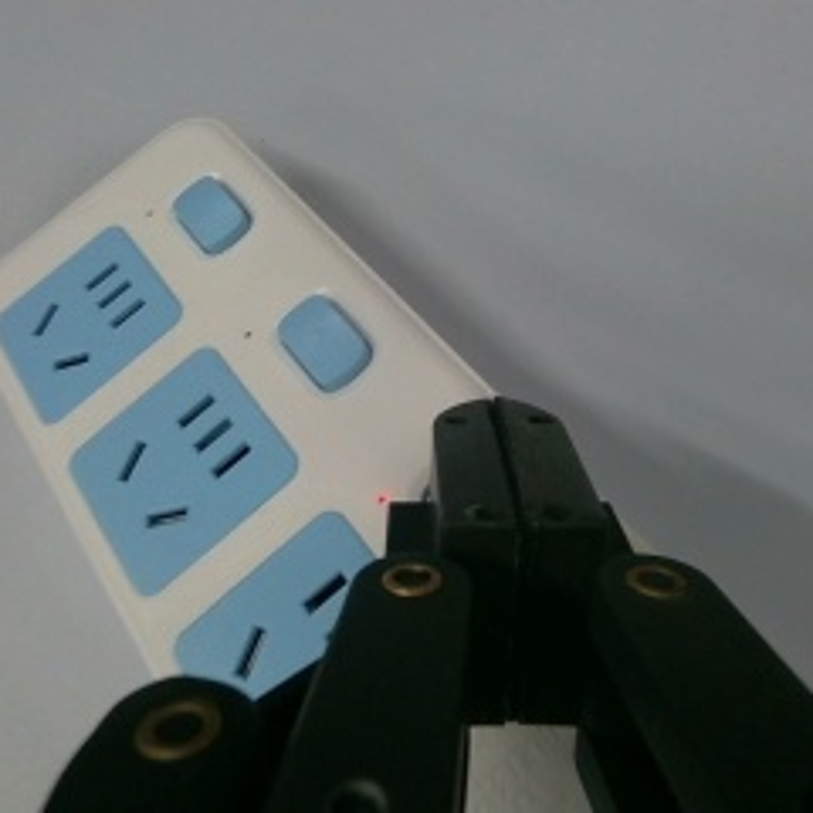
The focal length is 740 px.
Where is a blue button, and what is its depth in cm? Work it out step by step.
Position in the image: (323, 340)
Edges: (302, 365), (347, 319)
Size in the image = √((347 - 302)² + (365 - 319)²) = 64 px
Physical size ≈ 1.1 cm
Distance = focal length · physical size / size in the image = 740 · 1.1 / 64 = 12.7 cm
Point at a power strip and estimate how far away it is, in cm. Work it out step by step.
Position in the image: (228, 381)
Edges: (81, 537), (358, 259)
Size in the image = √((358 - 81)² + (537 - 259)²) = 392 px
Physical size ≈ 6.9 cm
Distance = focal length · physical size / size in the image = 740 · 6.9 / 392 = 13.0 cm
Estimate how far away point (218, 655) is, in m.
0.112
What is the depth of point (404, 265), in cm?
16.7
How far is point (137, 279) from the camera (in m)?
0.147
